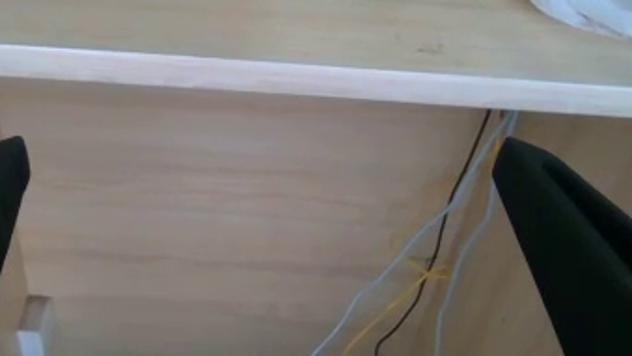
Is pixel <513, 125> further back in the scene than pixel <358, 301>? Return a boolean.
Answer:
False
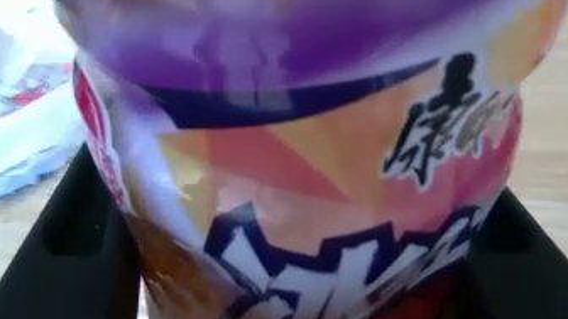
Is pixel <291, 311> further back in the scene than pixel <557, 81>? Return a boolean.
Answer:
False
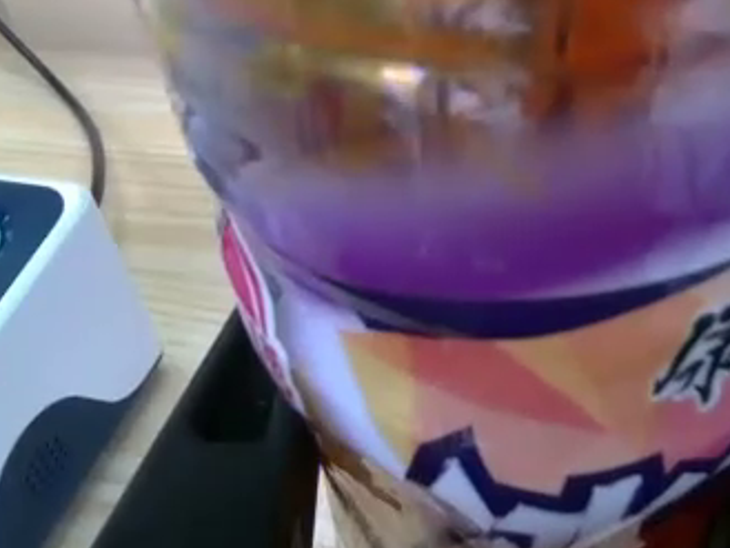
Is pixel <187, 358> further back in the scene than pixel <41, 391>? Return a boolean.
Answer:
True
